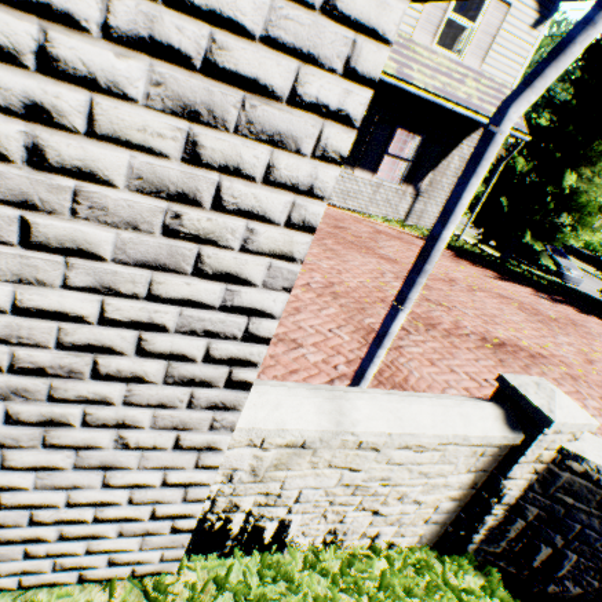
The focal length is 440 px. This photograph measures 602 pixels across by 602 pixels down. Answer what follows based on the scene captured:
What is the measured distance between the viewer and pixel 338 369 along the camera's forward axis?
15.7 feet

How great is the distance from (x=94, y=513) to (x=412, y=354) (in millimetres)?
4432

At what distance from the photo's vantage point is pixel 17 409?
1439mm

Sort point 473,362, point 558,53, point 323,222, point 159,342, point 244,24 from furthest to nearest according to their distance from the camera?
1. point 323,222
2. point 473,362
3. point 558,53
4. point 159,342
5. point 244,24

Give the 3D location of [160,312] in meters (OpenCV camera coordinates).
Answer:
(-0.48, 0.04, 1.45)

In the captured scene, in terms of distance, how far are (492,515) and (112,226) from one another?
10.7 feet

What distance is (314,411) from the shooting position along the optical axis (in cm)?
226

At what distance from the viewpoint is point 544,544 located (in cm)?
332

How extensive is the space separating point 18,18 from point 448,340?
6237 millimetres

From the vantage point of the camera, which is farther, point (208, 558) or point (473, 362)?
point (473, 362)

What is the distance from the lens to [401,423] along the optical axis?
251 cm

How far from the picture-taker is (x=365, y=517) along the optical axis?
2881 mm

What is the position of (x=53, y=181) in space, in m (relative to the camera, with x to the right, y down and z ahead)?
(-0.67, -0.33, 1.13)

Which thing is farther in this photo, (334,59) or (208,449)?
(208,449)

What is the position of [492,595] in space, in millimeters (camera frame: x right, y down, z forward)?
(1356, 2127, 3355)

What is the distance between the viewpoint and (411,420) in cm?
255

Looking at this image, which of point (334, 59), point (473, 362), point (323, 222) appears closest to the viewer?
point (334, 59)

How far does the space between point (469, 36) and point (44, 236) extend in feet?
44.9

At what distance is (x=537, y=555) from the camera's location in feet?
11.0

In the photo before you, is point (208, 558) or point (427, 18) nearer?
point (208, 558)

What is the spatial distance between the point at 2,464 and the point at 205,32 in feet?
5.32

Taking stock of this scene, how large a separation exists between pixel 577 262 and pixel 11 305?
38.6 m

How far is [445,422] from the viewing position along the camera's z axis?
2684 mm
